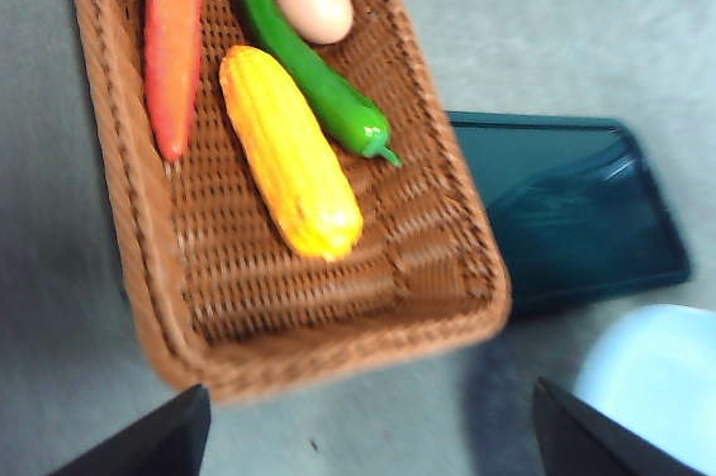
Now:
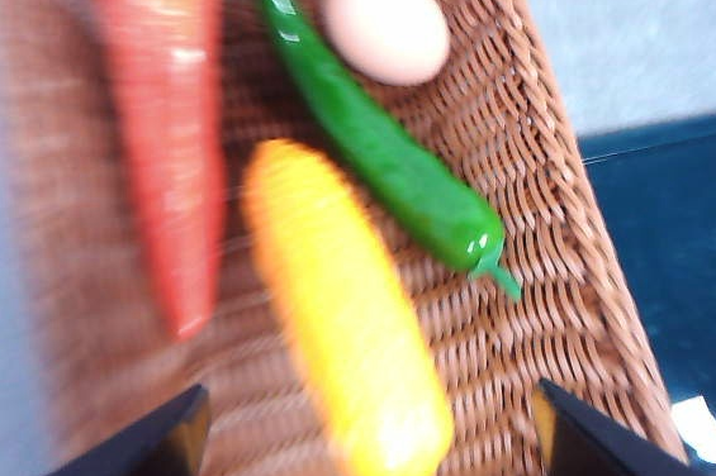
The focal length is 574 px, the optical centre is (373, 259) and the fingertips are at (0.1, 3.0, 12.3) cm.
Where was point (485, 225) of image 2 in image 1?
[378, 121]
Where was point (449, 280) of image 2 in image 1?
[351, 172]
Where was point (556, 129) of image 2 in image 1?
[420, 68]
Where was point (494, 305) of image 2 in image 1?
[380, 187]
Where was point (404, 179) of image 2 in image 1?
[325, 89]
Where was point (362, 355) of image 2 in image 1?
[307, 161]
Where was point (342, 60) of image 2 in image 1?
[286, 20]
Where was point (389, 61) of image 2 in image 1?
[317, 23]
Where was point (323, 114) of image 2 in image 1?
[274, 45]
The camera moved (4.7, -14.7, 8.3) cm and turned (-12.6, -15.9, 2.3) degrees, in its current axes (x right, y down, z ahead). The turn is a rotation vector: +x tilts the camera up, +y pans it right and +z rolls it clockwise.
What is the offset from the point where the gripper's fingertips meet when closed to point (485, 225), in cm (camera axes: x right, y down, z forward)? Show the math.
Match in image 1: (378, 121)
Lens distortion: small
Without the rotation = (378, 121) rotated by (12.6, 15.9, -2.3) degrees = (541, -36)
Disparity in y = -36 - 225 = -261 px
Pixels from centre = -36 - 259 = -295 px
Depth = (focal length · move down - pixels from centre · move ahead) / disparity = (574 · (-14.7) - (-295) · 8.3) / (-261) = (-8437.8 - (-2448.5)) / (-261) = -5989.3 / (-261) = 22.9 cm
Right of the camera = (x - centre x) · depth / focal length = (485 - 373) · 22.9 / 574 = 4.5 cm
Down from the camera = (y - centre y) · depth / focal length = (225 - 259) · 22.9 / 574 = -1.4 cm
From the fingertips = (right, down, depth) - fingertips = (4.5, -1.4, 22.9) - (0.1, 3.0, 12.3) = (4.4, -4.4, 10.6) cm
If I closed now, would that point be between the fingertips? no
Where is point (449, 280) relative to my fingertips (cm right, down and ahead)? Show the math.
Match in image 1: (351, 172)
Lens distortion: small
Without the rotation = (351, 172) rotated by (12.6, 15.9, -2.3) degrees = (511, 28)
Disparity in y = 28 - 280 = -252 px
Pixels from centre = 28 - 259 = -231 px
Depth = (focal length · move down - pixels from centre · move ahead) / disparity = (574 · (-14.7) - (-231) · 8.3) / (-252) = (-8437.8 - (-1917.3)) / (-252) = -6520.5 / (-252) = 25.9 cm
Right of the camera = (x - centre x) · depth / focal length = (449 - 373) · 25.9 / 574 = 3.4 cm
Down from the camera = (y - centre y) · depth / focal length = (280 - 259) · 25.9 / 574 = 0.9 cm
From the fingertips = (right, down, depth) - fingertips = (3.4, 0.9, 25.9) - (0.1, 3.0, 12.3) = (3.3, -2.1, 13.6) cm
If I closed now, would that point be between the fingertips? no
